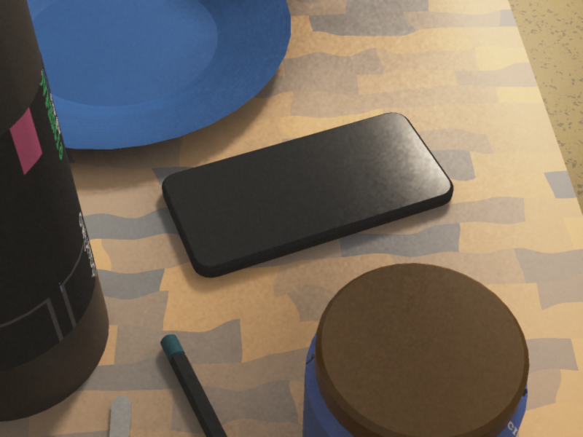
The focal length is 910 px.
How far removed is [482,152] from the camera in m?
0.50

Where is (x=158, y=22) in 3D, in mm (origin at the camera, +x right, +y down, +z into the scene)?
(-82, -121, 563)

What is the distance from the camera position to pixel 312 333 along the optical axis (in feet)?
1.39

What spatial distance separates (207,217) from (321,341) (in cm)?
16.2

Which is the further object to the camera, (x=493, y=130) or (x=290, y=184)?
(x=493, y=130)

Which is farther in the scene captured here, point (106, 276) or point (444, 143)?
point (444, 143)

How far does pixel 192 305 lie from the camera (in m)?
0.43

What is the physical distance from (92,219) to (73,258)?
0.365 ft

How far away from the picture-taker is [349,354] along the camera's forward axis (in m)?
0.31

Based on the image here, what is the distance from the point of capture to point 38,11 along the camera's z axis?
0.57m

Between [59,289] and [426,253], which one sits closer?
[59,289]

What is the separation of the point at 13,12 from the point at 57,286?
0.388 feet

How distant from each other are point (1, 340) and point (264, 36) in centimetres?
26.5

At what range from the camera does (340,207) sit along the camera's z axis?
0.46m

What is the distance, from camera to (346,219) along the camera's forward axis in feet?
1.50

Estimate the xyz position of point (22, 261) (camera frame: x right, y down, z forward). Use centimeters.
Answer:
(-9.6, 1.6, 32.7)

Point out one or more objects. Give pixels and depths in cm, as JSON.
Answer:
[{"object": "phone", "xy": [303, 193], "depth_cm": 46.8}]

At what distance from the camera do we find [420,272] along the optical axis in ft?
1.08
